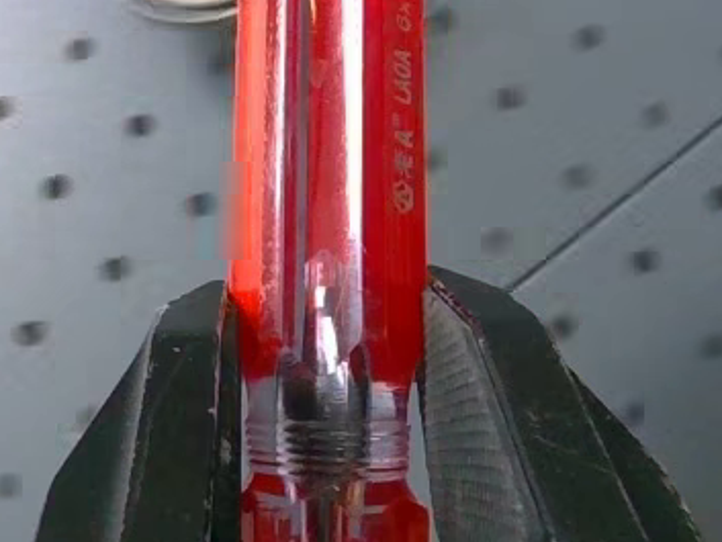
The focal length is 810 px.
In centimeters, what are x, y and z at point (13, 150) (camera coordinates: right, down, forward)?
(-9.5, -3.3, 20.9)

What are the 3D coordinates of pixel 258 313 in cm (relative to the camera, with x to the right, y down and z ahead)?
(-1.2, 0.5, 9.4)

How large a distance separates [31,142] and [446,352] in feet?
0.530

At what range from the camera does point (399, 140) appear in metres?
0.098

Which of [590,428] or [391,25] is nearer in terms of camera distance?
[590,428]

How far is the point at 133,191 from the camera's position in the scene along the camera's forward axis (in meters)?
0.210

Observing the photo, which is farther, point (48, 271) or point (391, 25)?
point (48, 271)

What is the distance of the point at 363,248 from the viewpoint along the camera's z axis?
0.309ft

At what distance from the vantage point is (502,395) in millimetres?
74

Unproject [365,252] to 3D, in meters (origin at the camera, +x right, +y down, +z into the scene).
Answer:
(0.000, -0.002, 0.094)

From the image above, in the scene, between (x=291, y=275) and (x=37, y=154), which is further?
(x=37, y=154)

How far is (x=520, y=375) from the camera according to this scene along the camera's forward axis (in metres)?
0.076

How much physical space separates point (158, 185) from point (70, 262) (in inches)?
1.24

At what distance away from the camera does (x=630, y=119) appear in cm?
21.8

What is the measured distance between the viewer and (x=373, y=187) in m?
0.095

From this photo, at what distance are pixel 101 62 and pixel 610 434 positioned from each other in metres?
0.181

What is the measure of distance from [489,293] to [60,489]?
5.0 centimetres

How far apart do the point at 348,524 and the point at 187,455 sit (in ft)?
0.107

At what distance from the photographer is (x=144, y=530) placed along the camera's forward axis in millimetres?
60

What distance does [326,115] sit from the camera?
0.315ft

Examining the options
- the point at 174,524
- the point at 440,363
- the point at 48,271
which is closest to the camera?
the point at 174,524

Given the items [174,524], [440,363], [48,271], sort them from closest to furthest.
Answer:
[174,524] < [440,363] < [48,271]
